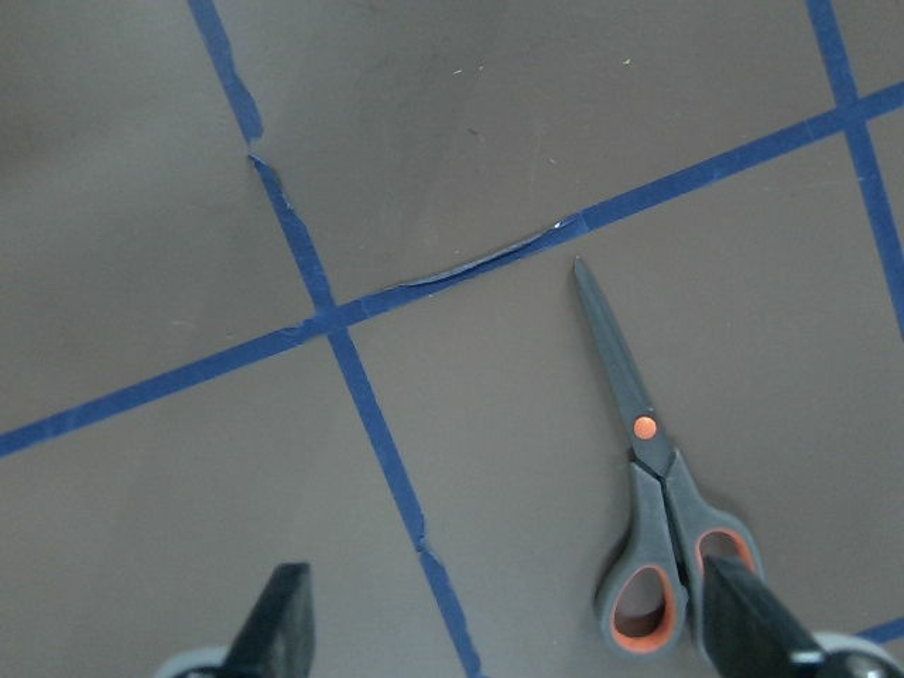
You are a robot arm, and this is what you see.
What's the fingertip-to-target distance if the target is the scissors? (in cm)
16.6 cm
